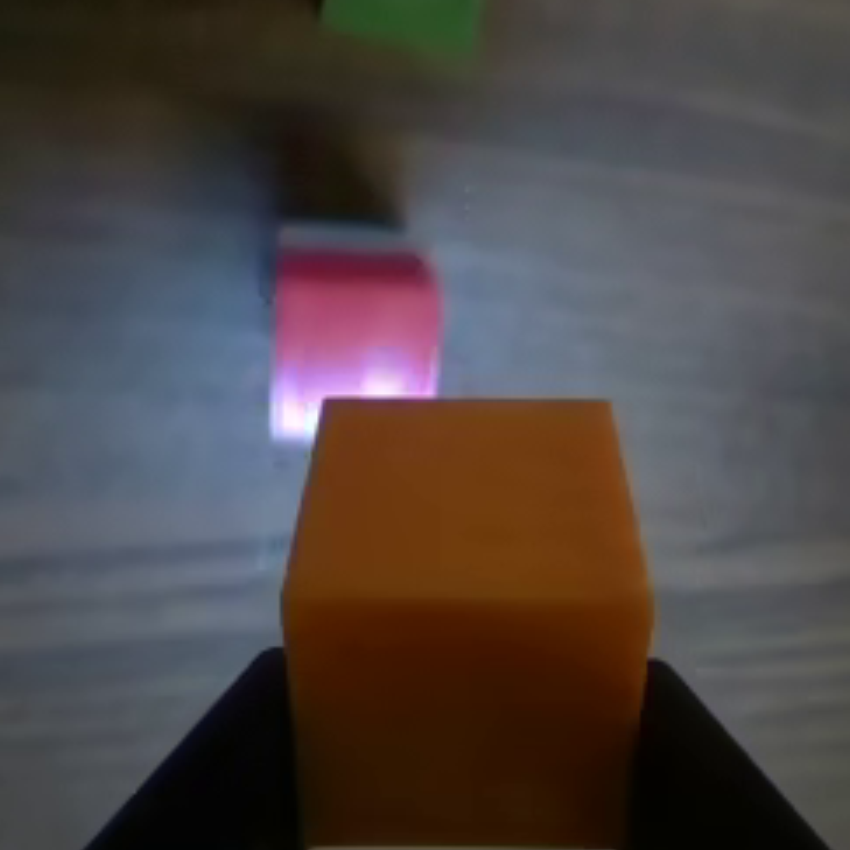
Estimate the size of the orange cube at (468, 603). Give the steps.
True span ≈ 3.5 cm
Edge pixels: (465, 843), (471, 402)
Apparent span = √((471 − 465)² + (843 − 402)²) = 441 px
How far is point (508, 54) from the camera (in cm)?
21.7
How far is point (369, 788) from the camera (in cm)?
8.4
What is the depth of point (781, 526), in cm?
25.4
